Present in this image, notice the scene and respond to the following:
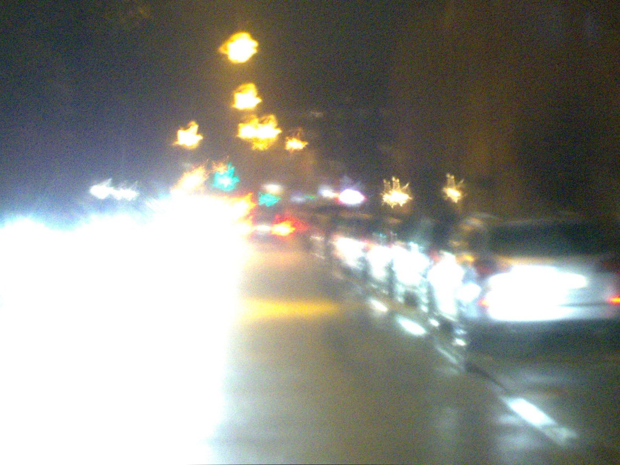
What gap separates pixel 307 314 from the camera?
19986 mm

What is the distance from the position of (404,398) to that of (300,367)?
2.54 m

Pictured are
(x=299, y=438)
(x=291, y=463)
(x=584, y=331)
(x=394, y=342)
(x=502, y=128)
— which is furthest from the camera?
(x=502, y=128)

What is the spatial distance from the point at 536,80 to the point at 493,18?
14435mm

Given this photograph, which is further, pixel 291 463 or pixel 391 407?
pixel 391 407

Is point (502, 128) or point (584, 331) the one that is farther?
point (502, 128)

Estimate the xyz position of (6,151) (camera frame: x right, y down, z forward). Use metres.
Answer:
(-11.84, -3.14, 51.69)

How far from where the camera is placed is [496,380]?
38.3 ft

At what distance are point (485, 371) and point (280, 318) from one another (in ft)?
20.7

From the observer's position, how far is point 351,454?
8.32 meters

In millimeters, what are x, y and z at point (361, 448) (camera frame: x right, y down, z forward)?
(330, 1386, 8570)

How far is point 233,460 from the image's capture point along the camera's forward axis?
26.6ft

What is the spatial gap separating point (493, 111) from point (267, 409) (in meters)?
58.1

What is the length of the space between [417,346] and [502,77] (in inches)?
1966

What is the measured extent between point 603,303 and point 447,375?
186cm

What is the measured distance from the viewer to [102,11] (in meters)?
28.9

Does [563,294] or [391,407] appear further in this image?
[563,294]

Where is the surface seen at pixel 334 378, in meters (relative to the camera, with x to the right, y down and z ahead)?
(0.23, 1.34, 12.32)

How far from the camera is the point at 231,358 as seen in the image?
46.7ft

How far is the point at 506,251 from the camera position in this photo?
13.6 meters

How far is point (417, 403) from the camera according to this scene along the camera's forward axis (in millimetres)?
10491

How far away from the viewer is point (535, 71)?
53064 mm

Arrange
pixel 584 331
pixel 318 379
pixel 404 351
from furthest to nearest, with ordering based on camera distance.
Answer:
pixel 404 351 → pixel 584 331 → pixel 318 379
